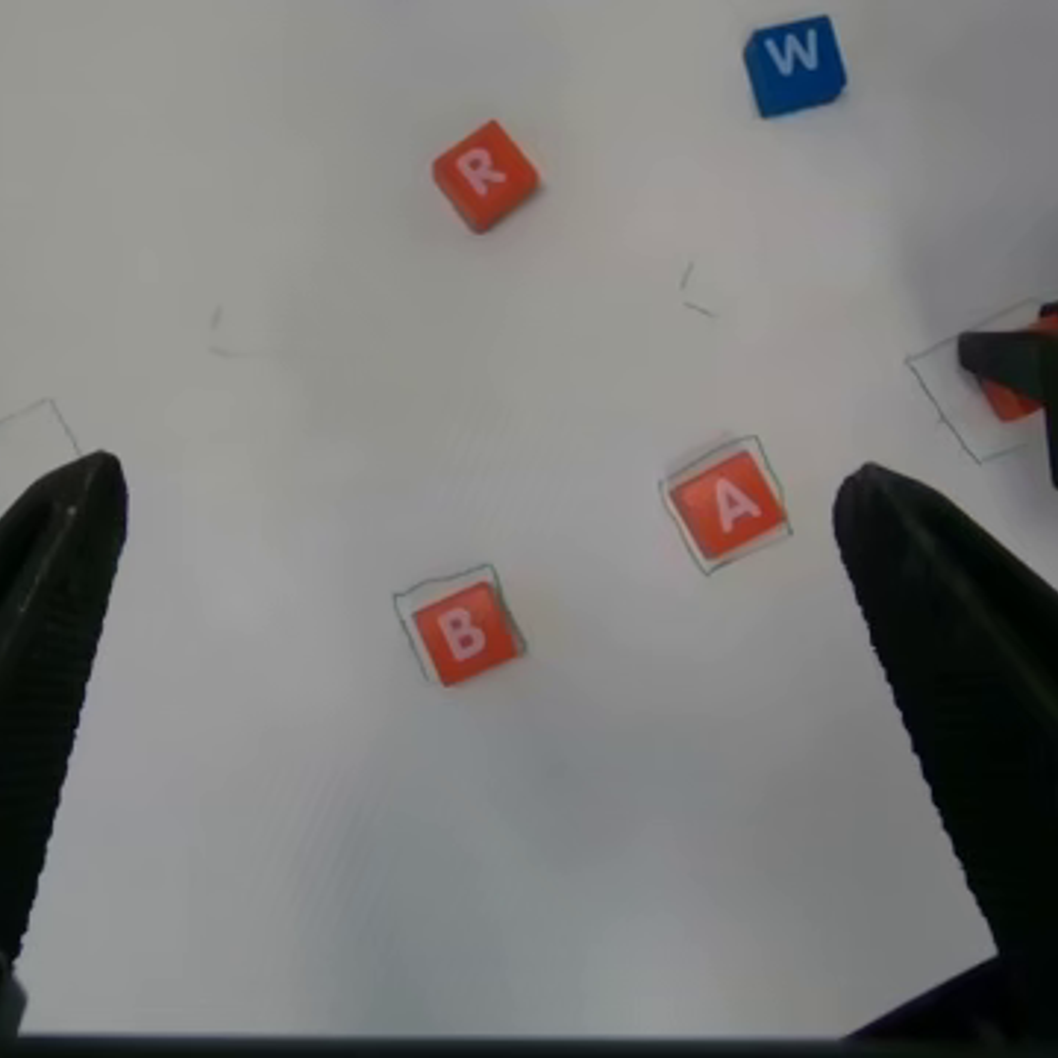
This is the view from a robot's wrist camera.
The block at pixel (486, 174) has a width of 31 mm.
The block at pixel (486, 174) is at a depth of 360 mm.
